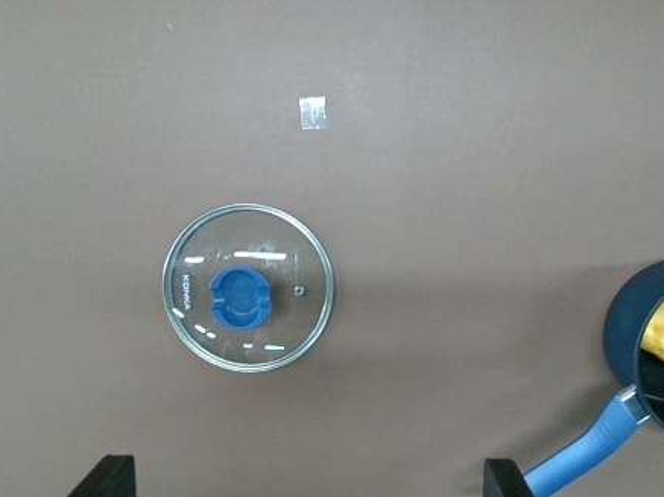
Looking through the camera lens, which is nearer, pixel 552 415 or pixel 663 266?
pixel 663 266

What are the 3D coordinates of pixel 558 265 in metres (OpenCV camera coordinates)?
(0.228, 0.017, 0.585)

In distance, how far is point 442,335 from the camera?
598 millimetres

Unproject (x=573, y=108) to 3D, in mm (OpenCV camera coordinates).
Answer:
(236, -136, 565)

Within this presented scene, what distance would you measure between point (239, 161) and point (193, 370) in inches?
8.61

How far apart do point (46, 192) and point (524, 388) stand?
1.720 ft

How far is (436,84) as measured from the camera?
22.30 inches

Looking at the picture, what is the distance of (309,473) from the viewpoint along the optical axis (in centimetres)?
62.2

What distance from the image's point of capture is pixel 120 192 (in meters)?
0.591

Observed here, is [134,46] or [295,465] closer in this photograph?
[134,46]

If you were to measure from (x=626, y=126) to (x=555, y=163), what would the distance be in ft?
0.254

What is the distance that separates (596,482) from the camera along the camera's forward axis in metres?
0.612

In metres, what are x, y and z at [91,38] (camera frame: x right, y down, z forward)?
(-0.232, -0.203, 0.572)

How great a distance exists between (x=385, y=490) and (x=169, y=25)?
519 millimetres

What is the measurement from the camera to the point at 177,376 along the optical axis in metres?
0.613

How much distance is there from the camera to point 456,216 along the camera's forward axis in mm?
582

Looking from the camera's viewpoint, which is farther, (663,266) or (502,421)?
(502,421)

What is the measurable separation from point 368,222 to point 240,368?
198mm

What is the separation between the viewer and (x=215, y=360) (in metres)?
0.605

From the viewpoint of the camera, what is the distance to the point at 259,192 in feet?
1.925

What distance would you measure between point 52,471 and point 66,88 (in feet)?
1.307
